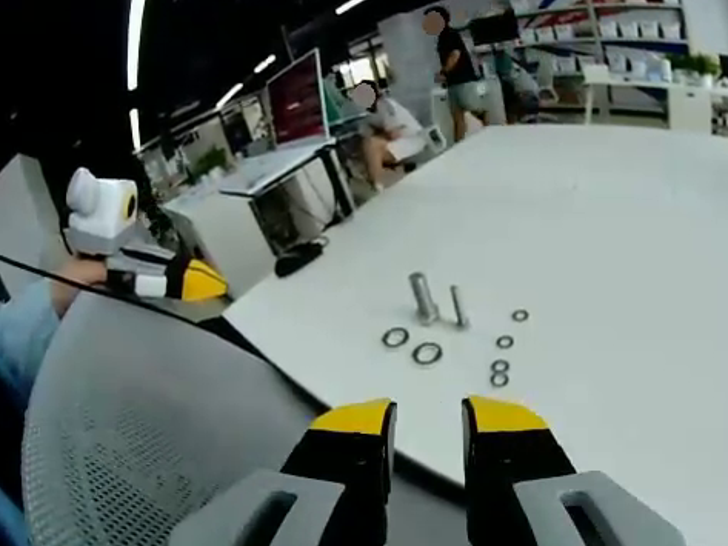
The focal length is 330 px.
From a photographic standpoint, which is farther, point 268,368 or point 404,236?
point 404,236

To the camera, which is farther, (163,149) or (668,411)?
(163,149)

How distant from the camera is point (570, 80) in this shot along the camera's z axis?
3800 millimetres

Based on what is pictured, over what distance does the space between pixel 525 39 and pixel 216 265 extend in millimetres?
5681

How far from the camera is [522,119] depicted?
3.691 meters

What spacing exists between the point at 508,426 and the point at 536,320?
11.52 inches

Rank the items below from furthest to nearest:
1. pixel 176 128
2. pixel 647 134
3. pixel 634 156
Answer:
pixel 176 128, pixel 647 134, pixel 634 156

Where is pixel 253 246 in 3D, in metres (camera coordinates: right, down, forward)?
(-0.845, -0.188, 2.369)

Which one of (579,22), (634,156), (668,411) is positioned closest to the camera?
(668,411)

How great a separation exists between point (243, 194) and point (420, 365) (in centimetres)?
58.7

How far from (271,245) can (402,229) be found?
6.471ft

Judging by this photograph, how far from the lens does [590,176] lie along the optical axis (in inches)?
22.07

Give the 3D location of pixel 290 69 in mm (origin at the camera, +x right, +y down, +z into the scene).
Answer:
(-239, -583, 803)

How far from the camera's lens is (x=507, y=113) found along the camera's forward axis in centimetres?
373.2

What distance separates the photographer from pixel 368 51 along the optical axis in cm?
520.6

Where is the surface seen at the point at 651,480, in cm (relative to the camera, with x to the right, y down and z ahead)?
(21.1, 17.1, 13.6)

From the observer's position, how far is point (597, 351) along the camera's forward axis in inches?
10.24

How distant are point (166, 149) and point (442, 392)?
18.534 ft

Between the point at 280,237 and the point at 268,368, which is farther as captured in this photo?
the point at 280,237

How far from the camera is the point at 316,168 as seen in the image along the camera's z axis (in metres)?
2.328

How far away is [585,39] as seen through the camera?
3.151 m

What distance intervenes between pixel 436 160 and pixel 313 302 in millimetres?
669

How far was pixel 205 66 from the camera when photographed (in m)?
4.227
